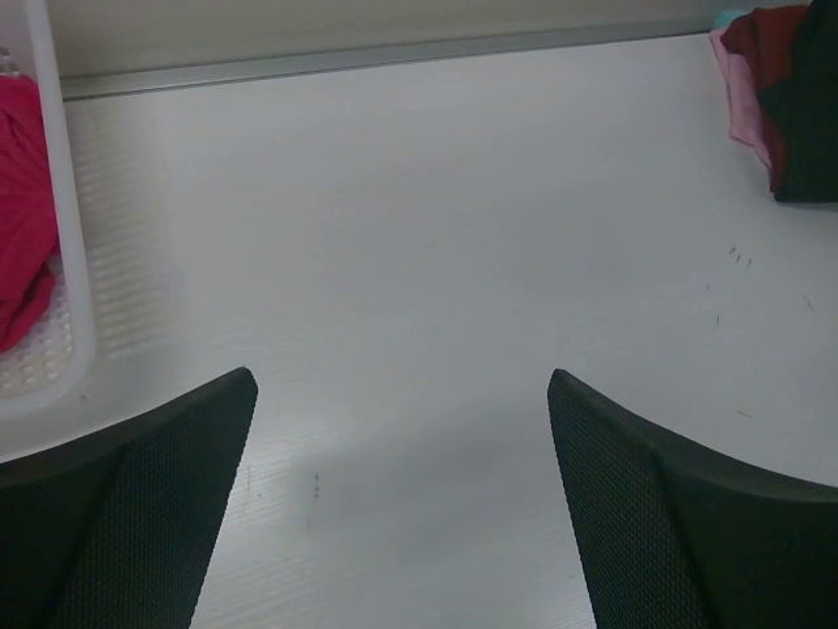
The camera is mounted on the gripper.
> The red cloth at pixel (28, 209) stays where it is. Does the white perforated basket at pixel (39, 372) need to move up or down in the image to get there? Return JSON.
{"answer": "up"}
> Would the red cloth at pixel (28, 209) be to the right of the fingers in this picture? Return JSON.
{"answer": false}
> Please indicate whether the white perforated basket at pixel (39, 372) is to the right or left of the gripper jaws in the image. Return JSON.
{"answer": "left"}
